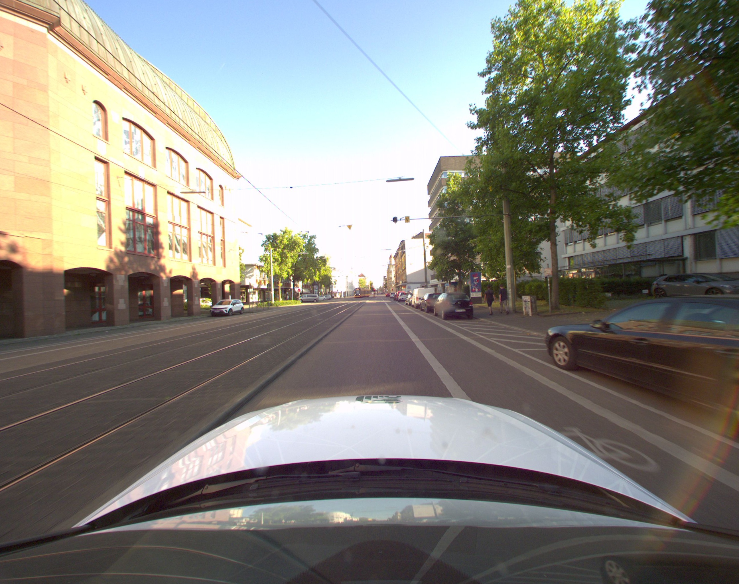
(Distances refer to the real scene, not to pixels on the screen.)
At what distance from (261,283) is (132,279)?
35672mm

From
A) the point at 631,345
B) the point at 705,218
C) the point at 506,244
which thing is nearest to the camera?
the point at 631,345

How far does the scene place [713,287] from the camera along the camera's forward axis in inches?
582

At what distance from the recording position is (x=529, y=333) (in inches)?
383

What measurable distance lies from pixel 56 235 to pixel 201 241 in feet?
41.8

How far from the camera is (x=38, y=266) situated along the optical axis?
13631 mm

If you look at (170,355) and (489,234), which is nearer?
(170,355)

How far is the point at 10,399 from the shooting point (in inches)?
188

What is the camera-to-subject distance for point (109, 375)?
6068 mm

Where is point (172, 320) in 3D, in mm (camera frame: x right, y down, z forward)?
(-16890, 2489, 23132)

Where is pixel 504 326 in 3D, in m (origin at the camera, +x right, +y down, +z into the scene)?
(5.49, 1.52, 11.73)

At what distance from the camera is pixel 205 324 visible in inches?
804

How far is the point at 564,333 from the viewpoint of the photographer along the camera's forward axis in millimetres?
5302

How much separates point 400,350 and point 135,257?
21.2 metres

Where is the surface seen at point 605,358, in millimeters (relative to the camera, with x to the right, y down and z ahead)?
(3592, 1043, 4299)

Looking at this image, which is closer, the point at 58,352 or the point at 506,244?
the point at 58,352

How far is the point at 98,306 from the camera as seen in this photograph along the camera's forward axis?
65.0 feet

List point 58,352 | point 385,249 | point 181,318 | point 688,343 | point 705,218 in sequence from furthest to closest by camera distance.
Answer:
point 385,249, point 181,318, point 58,352, point 705,218, point 688,343

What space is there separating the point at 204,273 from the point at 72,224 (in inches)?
465

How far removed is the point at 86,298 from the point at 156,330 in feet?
19.7

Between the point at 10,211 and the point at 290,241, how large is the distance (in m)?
45.5

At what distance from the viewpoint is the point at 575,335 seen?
16.3ft

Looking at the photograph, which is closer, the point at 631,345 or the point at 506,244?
the point at 631,345
